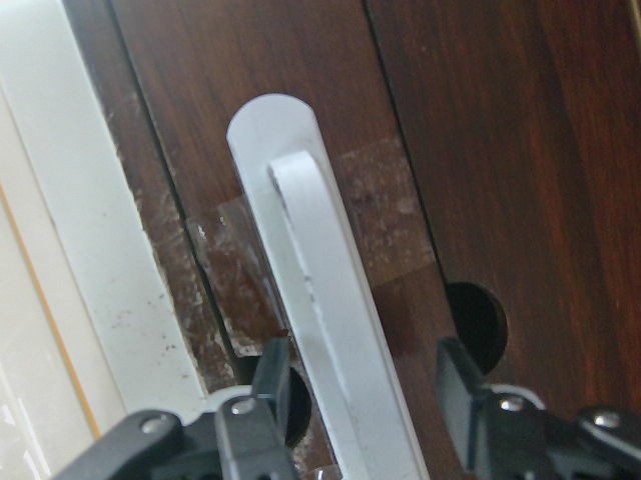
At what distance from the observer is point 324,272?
0.418 feet

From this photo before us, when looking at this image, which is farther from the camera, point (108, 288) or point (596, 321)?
point (596, 321)

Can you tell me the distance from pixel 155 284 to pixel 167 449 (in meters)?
0.074

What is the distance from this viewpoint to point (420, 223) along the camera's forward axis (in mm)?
167

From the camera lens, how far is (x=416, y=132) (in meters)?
0.165

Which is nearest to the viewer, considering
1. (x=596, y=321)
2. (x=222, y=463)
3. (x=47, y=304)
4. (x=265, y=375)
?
(x=222, y=463)

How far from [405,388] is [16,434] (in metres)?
0.135

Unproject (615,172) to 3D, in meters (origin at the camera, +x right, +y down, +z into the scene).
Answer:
(0.109, -0.025, 0.178)

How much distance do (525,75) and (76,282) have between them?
6.82 inches

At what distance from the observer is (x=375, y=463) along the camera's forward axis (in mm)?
134

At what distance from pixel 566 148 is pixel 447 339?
0.088 meters

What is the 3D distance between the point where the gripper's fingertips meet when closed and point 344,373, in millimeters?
30

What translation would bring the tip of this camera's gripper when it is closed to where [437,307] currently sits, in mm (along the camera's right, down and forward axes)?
(28, -13, 11)

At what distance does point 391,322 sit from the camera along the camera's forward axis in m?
0.168

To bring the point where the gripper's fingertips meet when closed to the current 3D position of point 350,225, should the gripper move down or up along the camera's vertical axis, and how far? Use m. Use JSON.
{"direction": "up", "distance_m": 0.043}

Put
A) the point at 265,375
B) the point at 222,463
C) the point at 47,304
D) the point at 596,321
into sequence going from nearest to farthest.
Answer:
the point at 222,463
the point at 265,375
the point at 47,304
the point at 596,321

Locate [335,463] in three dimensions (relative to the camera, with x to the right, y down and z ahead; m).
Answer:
(0.002, 0.081, 0.167)

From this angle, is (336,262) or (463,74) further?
(463,74)

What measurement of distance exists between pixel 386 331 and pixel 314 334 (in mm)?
28

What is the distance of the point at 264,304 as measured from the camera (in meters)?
0.161

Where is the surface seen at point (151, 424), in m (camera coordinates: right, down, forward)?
(-0.038, 0.040, 0.099)

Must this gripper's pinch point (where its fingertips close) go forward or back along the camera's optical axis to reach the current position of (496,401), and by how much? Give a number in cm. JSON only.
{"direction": "back", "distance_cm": 5.2}

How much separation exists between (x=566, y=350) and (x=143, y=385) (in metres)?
0.157

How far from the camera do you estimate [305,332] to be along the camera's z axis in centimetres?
15.7

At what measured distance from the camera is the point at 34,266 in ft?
0.508

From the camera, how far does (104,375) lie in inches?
6.34

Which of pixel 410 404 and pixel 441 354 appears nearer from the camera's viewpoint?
pixel 441 354
